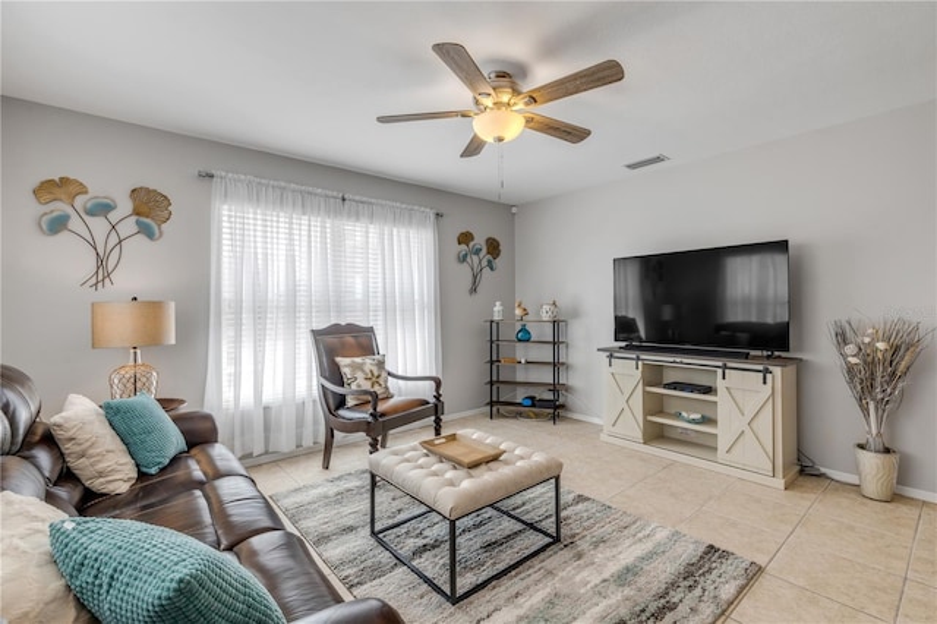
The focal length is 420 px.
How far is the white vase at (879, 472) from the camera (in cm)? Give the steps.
Edges: (887, 448), (887, 501)
Real size ~ 34.1 cm
Size in the image = 501 - 448 = 53 px
Distance = focal length * real size / size in the image = 420 * 34.1 / 53 = 270.2 cm
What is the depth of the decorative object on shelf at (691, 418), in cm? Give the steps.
Edges: (676, 416), (707, 420)
Real size ~ 25.7 cm
Size in the image = sqrt((707 - 676)**2 + (420 - 416)**2) = 31 px
Distance = focal length * real size / size in the image = 420 * 25.7 / 31 = 348.2 cm
